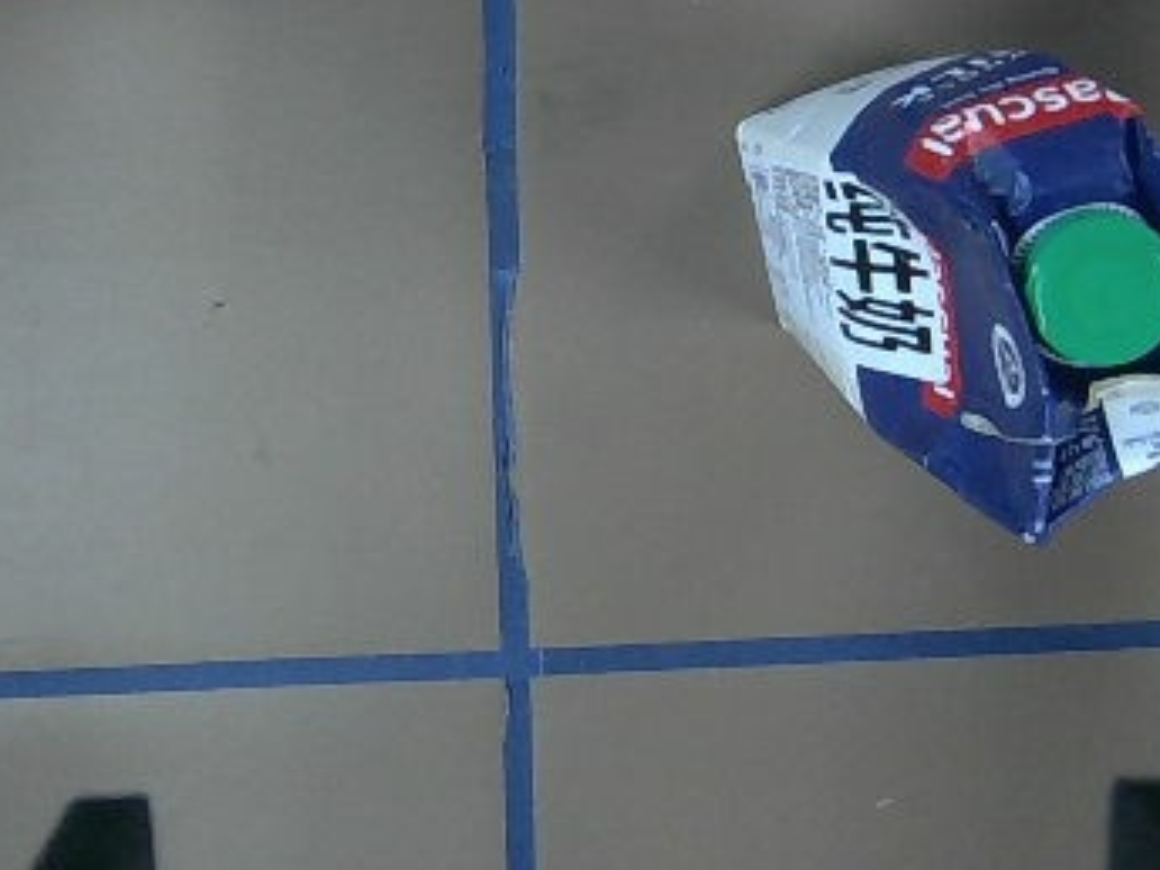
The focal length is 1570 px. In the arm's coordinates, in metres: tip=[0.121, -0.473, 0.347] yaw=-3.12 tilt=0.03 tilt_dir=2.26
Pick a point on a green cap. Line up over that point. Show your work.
Green cap: pixel (1111, 288)
Where the gripper would land: (523, 288)
Error right in the image ~ 0.113 m
Error up in the image ~ 0.028 m
Image right, in the arm's axes = (cos(yaw), sin(yaw)) = (cos(-3.12), sin(-3.12)) = (-1.000, -0.022)
Image up, in the arm's axes = (-sin(yaw), cos(yaw)) = (0.022, -1.000)
Move = error right * image right + error up * image up = 0.113 * (-1.000, -0.022) + 0.028 * (0.022, -1.000) = (-0.112, -0.030) m
Goal = tip + move = (0.121, -0.473) + (-0.112, -0.030) = (0.009, -0.503) m
Distance to move = sqrt((-0.112)**2 + (-0.030)**2) = 0.116 m
Lined up to begin with (within 0.02 m)? 0.116 >= 0.02, so no
